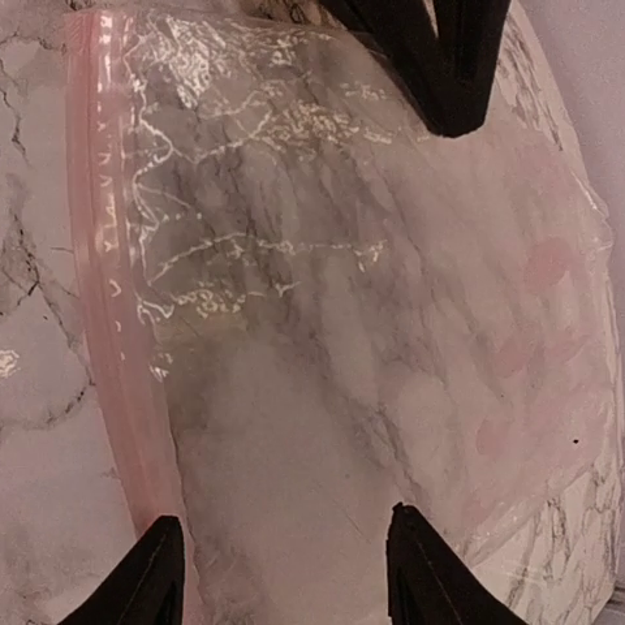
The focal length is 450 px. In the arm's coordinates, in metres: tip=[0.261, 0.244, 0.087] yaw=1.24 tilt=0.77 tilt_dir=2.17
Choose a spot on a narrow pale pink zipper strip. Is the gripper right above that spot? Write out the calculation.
Narrow pale pink zipper strip: pixel (112, 327)
Going straight down, the gripper lands at: (174, 470)
Offset right in the image ≈ -0.023 m
Offset up in the image ≈ 0.055 m
Image right, in the arm's axes = (cos(yaw), sin(yaw)) = (cos(1.24), sin(1.24)) = (0.325, 0.946)
Image up, in the arm's axes = (-sin(yaw), cos(yaw)) = (-0.946, 0.325)
Move = offset right × image right + offset up × image up = -0.023 × (0.325, 0.946) + 0.055 × (-0.946, 0.325) = (-0.060, -0.004) m
Goal = tip + move = (0.261, 0.244) + (-0.060, -0.004) = (0.201, 0.240) m
Distance to move = √((-0.060)² + (-0.004)²) = 0.060 m
Lined up (within 0.02 m)? 0.060 ≥ 0.02, so no
